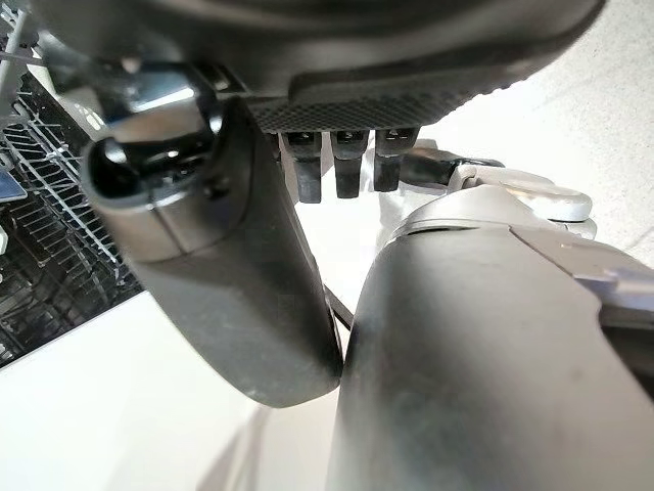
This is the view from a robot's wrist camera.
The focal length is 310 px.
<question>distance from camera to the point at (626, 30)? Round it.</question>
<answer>0.52 metres</answer>
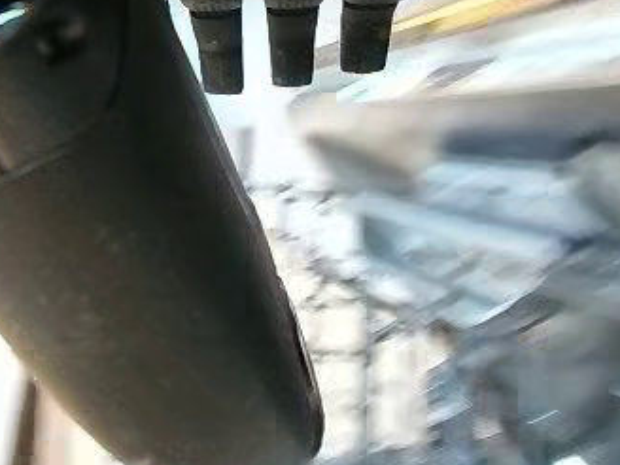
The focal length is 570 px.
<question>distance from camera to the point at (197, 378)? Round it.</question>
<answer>0.08 metres</answer>
